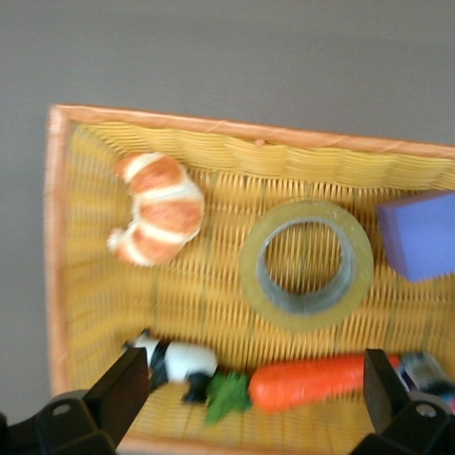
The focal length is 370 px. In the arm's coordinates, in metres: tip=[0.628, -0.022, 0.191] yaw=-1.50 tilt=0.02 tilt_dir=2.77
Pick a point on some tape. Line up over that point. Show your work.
Tape: pixel (254, 276)
Going straight down, the gripper lands at: (269, 279)
Gap right in the picture: about -0.012 m
Gap up in the picture: about 0.009 m
Picture right, in the arm's axes = (cos(yaw), sin(yaw)) = (cos(-1.50), sin(-1.50)) = (0.071, -0.997)
Picture up, in the arm's axes = (-sin(yaw), cos(yaw)) = (0.997, 0.071)
Move = gap right * picture right + gap up * picture up = -0.012 * (0.071, -0.997) + 0.009 * (0.997, 0.071) = (0.008, 0.013) m
Target = tip + move = (0.628, -0.022) + (0.008, 0.013) = (0.636, -0.009) m
Distance to move = sqrt(0.008^2 + 0.013^2) = 0.015 m
Lined up before the move (within 0.02 m)? 0.015 < 0.02, so yes
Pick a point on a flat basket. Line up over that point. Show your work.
Flat basket: pixel (304, 138)
Going straight down, the gripper lands at: (269, 279)
Gap right in the picture: about 0.031 m
Gap up in the picture: about 0.119 m
Picture right, in the arm's axes = (cos(yaw), sin(yaw)) = (cos(-1.50), sin(-1.50)) = (0.071, -0.997)
Picture up, in the arm's axes = (-sin(yaw), cos(yaw)) = (0.997, 0.071)
Move = gap right * picture right + gap up * picture up = 0.031 * (0.071, -0.997) + 0.119 * (0.997, 0.071) = (0.121, -0.022) m
Target = tip + move = (0.628, -0.022) + (0.121, -0.022) = (0.749, -0.044) m
Distance to move = sqrt(0.121^2 + (-0.022)^2) = 0.123 m
Lined up before the move (within 0.02 m)? 0.123 >= 0.02, so no
